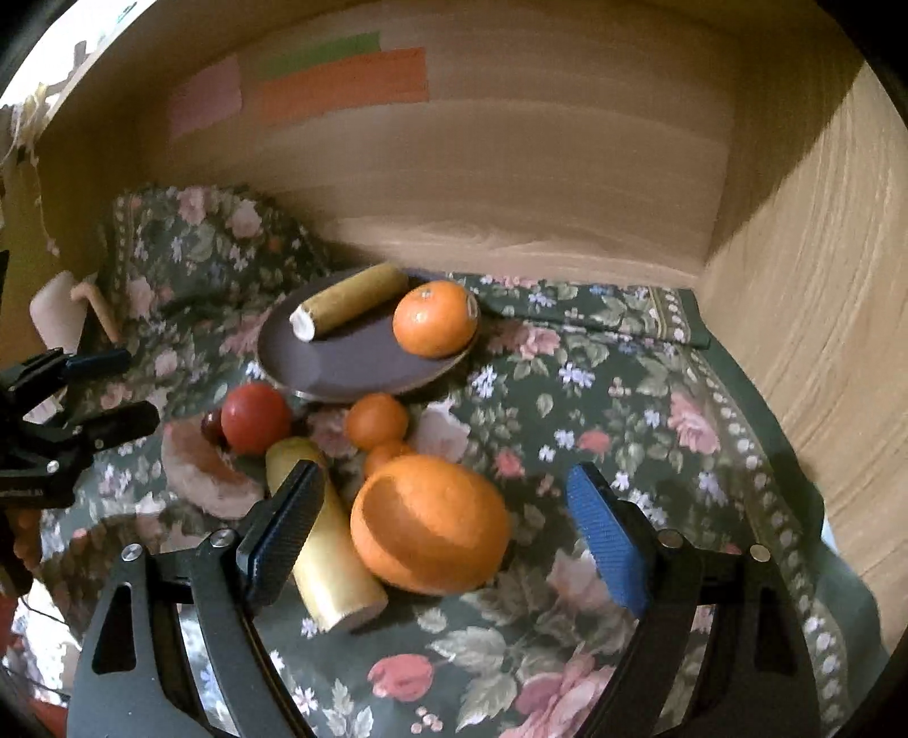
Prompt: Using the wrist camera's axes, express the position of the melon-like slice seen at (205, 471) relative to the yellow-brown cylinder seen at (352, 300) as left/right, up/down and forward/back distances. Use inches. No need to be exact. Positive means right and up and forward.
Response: -3, -5, -4

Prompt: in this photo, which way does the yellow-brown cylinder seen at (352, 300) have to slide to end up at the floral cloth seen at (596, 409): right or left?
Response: right

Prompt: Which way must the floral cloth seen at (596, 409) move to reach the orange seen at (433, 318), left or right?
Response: left

